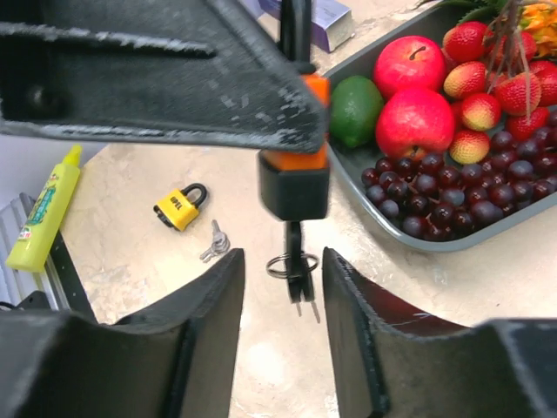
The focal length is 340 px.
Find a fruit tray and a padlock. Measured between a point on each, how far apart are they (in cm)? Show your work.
Fruit tray: pixel (433, 22), depth ≈ 39.7 cm
Padlock: pixel (175, 209), depth ≈ 43.4 cm
Difference in the image plane ≈ 38.3 cm
Depth difference = 43.4 − 39.7 = 3.7 cm
Total distance = √(difference in the image plane² + depth difference²) = √(38.3² + 3.7²) = 38.5 cm
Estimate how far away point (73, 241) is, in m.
0.50
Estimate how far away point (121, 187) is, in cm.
51.6
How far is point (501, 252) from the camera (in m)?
0.33
